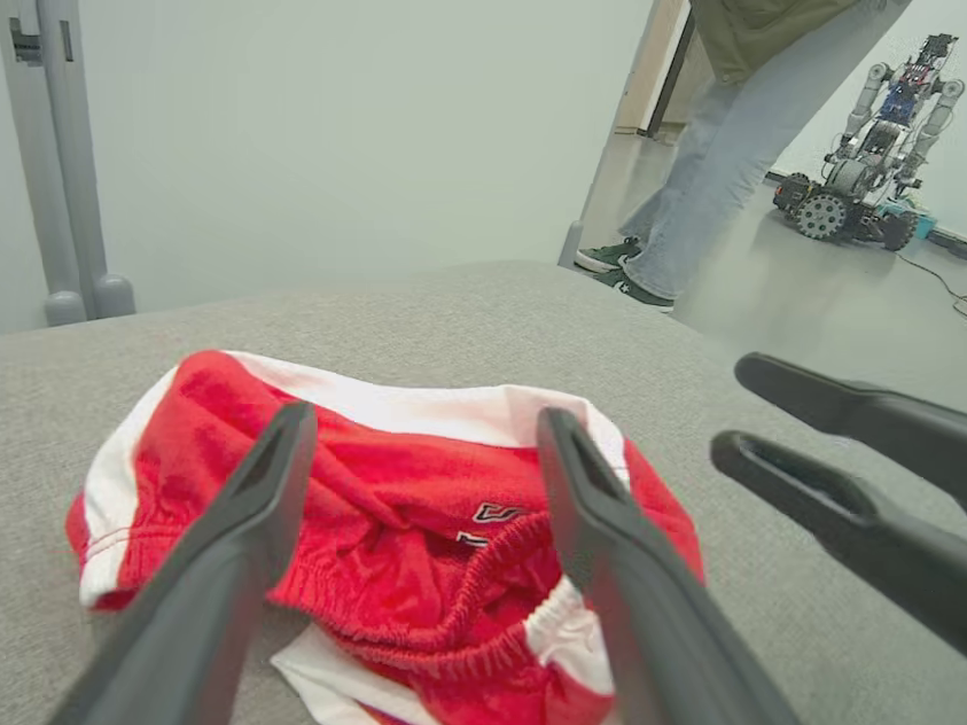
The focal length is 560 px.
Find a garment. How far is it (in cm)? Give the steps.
Pixel: (410, 551)
Endpoints: (301, 700), (510, 384)
Size in pixels = sqrt((510 - 301)**2 + (700 - 384)**2) = 379 px
Physical size ~ 13.3 cm
Distance = focal length * physical size / size in pixels = 560 * 13.3 / 379 = 19.7 cm
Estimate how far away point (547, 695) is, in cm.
15.7
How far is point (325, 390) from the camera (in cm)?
22.7
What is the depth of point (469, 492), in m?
0.189
